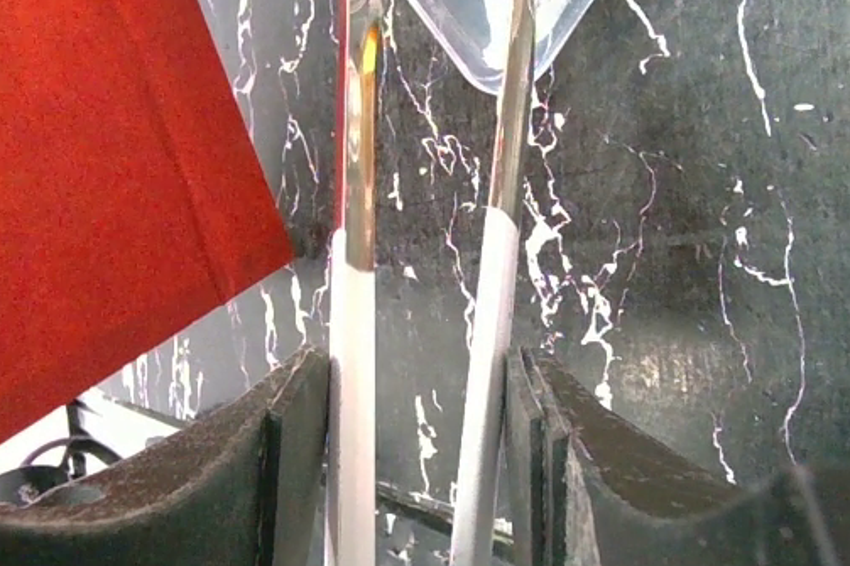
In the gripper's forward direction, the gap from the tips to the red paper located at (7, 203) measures 102 mm.
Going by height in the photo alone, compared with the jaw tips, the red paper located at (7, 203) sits higher.
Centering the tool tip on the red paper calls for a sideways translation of 147 mm left.
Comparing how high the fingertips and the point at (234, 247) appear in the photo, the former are lower.
